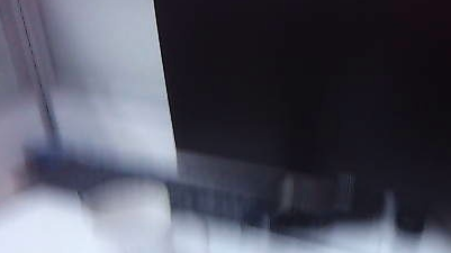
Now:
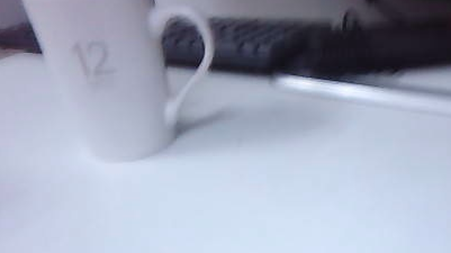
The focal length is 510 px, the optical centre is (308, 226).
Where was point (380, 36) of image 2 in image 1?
[318, 202]
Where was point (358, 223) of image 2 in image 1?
out of view
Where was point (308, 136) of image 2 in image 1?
out of view
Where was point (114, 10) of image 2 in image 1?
[150, 228]
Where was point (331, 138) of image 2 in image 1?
out of view
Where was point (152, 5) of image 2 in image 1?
[171, 216]
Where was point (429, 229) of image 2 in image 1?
out of view
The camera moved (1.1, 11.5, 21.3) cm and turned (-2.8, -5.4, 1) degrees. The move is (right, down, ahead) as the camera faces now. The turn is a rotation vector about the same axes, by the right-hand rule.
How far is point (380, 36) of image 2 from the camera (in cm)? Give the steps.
Match in image 1: (318, 202)
Lens distortion: small
Corrected for the turn = (318, 202) rotated by (2.8, 5.4, -1) degrees = (366, 176)
Shift in y = 176 - 36 = 140 px
Pixels from centre = 176 - 226 = -50 px
Depth = (focal length × move down - pixels from centre × move ahead) / shift = (510 × 11.5 - (-50) × 21.3) / 140 = (5865 - (-1065)) / 140 = 6930 / 140 = 49.5 cm
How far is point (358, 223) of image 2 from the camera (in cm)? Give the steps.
Match in image 1: out of view, so can't triangulate
Depth ≈ 29.7 cm
